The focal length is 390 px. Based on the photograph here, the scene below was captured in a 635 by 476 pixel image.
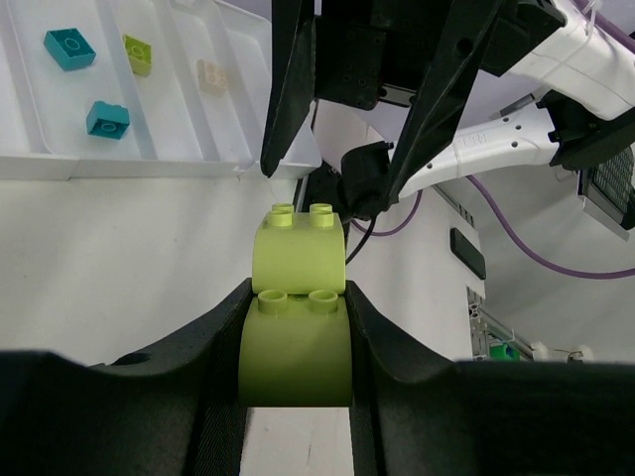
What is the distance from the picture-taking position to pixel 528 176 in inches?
39.72

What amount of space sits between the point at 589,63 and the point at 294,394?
1.323 ft

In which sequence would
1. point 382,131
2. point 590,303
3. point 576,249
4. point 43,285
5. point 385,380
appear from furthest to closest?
point 590,303
point 576,249
point 382,131
point 43,285
point 385,380

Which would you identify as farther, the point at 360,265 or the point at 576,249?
the point at 576,249

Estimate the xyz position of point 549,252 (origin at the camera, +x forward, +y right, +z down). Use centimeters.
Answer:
(125.9, 76.2, 3.9)

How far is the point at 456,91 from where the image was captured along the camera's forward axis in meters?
0.191

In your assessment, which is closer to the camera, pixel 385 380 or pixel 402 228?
pixel 385 380

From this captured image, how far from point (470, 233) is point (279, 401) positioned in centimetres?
101.3

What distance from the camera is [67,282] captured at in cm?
33.9

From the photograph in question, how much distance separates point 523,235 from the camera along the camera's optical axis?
120.5cm

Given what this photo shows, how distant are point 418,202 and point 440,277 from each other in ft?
0.547

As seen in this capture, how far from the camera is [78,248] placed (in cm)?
35.4

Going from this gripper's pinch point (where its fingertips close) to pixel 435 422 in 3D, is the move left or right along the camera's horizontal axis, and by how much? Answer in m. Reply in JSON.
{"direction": "right", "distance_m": 0.019}

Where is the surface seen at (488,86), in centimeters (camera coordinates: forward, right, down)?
(71.6, 32.1, -28.6)

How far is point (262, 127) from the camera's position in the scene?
1.777 ft

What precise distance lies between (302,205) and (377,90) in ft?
1.196

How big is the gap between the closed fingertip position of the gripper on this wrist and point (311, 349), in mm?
44

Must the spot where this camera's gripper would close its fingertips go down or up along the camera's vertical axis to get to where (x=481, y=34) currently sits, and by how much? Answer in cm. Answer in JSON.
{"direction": "up", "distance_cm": 10.7}

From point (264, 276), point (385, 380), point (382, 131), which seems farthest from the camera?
point (382, 131)

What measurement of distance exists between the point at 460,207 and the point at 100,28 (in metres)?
0.898

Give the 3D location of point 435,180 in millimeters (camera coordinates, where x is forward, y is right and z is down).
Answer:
(497, 152, -76)

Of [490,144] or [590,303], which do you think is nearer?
[490,144]

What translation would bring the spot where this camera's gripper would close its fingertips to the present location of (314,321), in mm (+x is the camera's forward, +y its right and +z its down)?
(-35, 5, 6)

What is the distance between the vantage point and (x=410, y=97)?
0.227 m

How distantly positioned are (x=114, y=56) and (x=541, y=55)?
0.441 m

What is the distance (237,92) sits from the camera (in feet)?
1.807

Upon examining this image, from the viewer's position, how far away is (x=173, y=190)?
1.458ft
